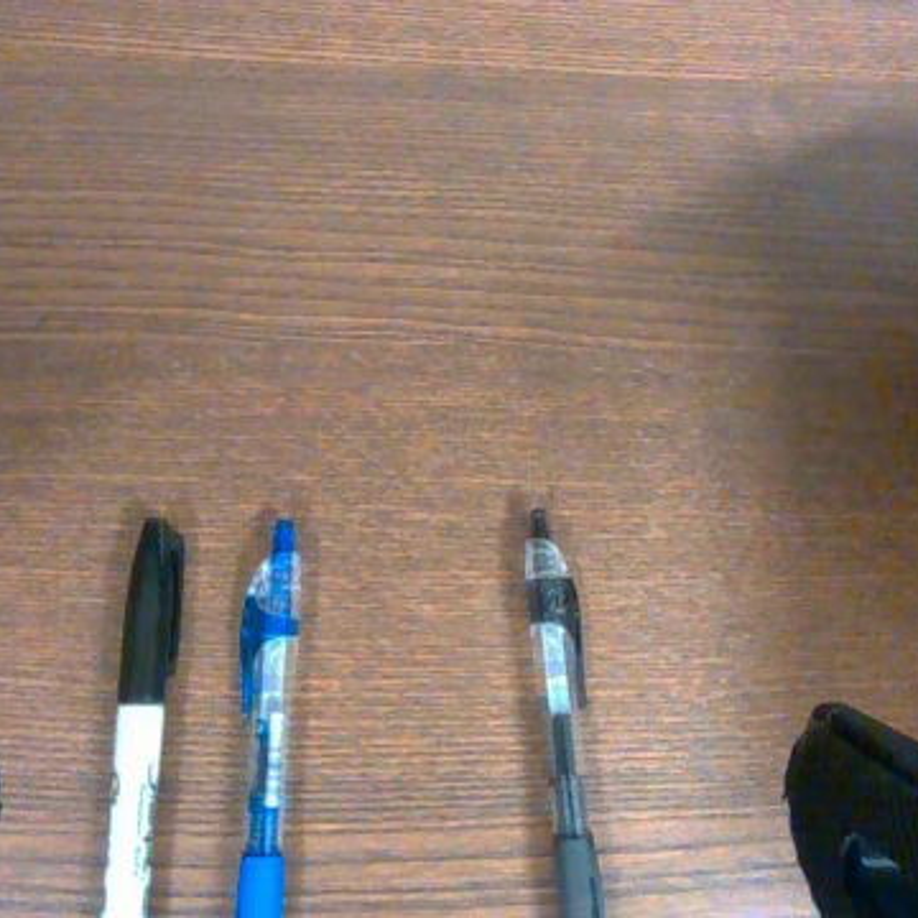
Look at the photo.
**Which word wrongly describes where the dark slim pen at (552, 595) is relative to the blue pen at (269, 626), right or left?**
left

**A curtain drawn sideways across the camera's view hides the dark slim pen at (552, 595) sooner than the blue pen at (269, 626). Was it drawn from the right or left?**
right

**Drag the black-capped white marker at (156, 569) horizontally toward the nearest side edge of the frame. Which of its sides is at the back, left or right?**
right

